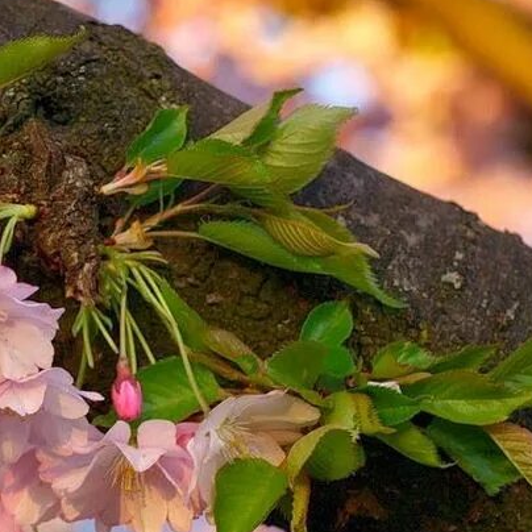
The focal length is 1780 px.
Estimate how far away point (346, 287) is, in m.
0.462
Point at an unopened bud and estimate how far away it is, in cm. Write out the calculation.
Pixel: (127, 393)
Edge pixels: (123, 360), (129, 420)
Span in pixels = √((129 - 123)² + (420 - 360)²) = 60 px
Real span ≈ 1.4 cm
Distance from the camera = focal length × real span / span in pixels = 1780 × 1.4 / 60 = 41.5 cm
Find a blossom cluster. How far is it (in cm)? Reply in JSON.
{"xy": [42, 461], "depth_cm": 42.8}
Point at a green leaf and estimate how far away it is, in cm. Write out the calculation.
Pixel: (289, 260)
Edge pixels: (199, 225), (402, 302)
Span in pixels = √((402 - 199)² + (302 - 225)²) = 217 px
Real span ≈ 5.4 cm
Distance from the camera = focal length × real span / span in pixels = 1780 × 5.4 / 217 = 44.3 cm
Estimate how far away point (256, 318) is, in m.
0.455
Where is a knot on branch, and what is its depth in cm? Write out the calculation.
Pixel: (53, 199)
Edge pixels: (7, 132), (96, 295)
Span in pixels = √((96 - 7)² + (295 - 132)²) = 186 px
Real span ≈ 4.6 cm
Distance from the camera = focal length × real span / span in pixels = 1780 × 4.6 / 186 = 44.0 cm
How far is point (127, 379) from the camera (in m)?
0.423
